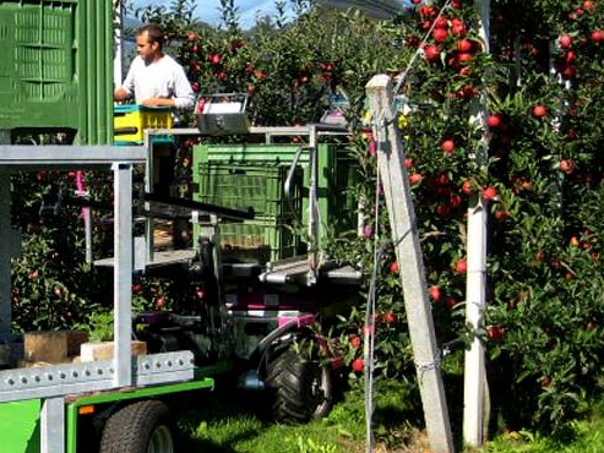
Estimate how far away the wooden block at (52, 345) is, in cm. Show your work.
Edges: (23, 343), (88, 341)
Actual size ≈ 33.6 cm
Apparent size = √((88 − 23)² + (343 − 341)²) = 65 px
Focal length ≈ 1280 px
Distance from the camera = focal length × actual size / apparent size = 1280 × 33.6 / 65 = 661.7 cm
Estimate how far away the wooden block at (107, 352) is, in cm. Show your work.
Edges: (79, 353), (146, 347)
Actual size ≈ 33.3 cm
Apparent size = √((146 − 79)² + (353 − 347)²) = 67 px
Distance from the camera = focal length × actual size / apparent size = 1280 × 33.3 / 67 = 636.2 cm
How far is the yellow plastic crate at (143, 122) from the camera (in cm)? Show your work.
Edges: (112, 123), (174, 123)
Actual size ≈ 41.0 cm
Apparent size = 174 − 112 = 62 px
Distance from the camera = focal length × actual size / apparent size = 1280 × 41.0 / 62 = 846.5 cm
